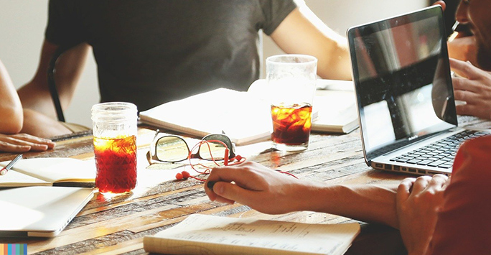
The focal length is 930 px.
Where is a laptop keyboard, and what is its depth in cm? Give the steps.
Location: (438, 151)
Edges: (390, 160), (488, 133)
Apparent size = sqrt((488 - 390)**2 + (160 - 133)**2) = 102 px
Real size ~ 14.1 cm
Distance from the camera = focal length * real size / apparent size = 930 * 14.1 / 102 = 128.6 cm
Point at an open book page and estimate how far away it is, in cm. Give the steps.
Location: (215, 116)
Edges: (141, 113), (270, 118)
Apparent size = sqrt((270 - 141)**2 + (118 - 113)**2) = 129 px
Real size ~ 20.5 cm
Distance from the camera = focal length * real size / apparent size = 930 * 20.5 / 129 = 147.8 cm
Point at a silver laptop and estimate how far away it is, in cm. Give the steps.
Location: (406, 93)
Edges: (393, 17), (419, 174)
Apparent size = sqrt((419 - 393)**2 + (174 - 17)**2) = 159 px
Real size ~ 22.6 cm
Distance from the camera = focal length * real size / apparent size = 930 * 22.6 / 159 = 132.2 cm
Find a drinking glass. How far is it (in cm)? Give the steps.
Location: (291, 99)
Edges: (291, 54), (291, 150)
Apparent size = 150 - 54 = 96 px
Real size ~ 13.8 cm
Distance from the camera = focal length * real size / apparent size = 930 * 13.8 / 96 = 133.7 cm
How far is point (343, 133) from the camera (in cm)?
144.7
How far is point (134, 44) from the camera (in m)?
1.86
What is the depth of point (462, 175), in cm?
86.8
